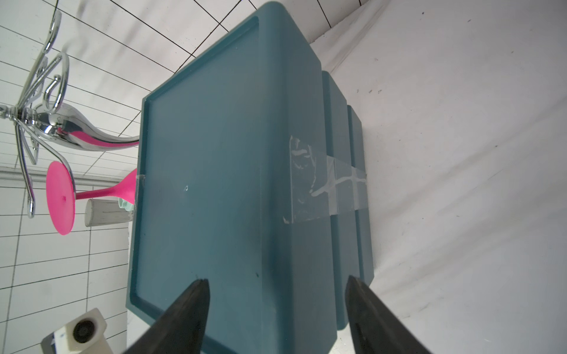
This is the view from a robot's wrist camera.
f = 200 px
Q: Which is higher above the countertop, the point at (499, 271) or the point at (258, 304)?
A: point at (258, 304)
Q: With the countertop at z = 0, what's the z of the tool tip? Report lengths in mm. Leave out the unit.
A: 224
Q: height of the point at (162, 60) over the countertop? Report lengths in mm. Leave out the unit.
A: 159
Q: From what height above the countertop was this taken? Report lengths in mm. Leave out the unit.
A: 307
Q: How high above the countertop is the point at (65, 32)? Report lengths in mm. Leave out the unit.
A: 279
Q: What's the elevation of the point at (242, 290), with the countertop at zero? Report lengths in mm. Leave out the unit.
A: 219
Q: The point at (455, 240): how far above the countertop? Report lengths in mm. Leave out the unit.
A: 0
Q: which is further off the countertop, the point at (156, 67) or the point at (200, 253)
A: point at (200, 253)
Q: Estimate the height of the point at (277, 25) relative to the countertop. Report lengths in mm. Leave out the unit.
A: 218
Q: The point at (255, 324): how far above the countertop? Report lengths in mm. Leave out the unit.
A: 218
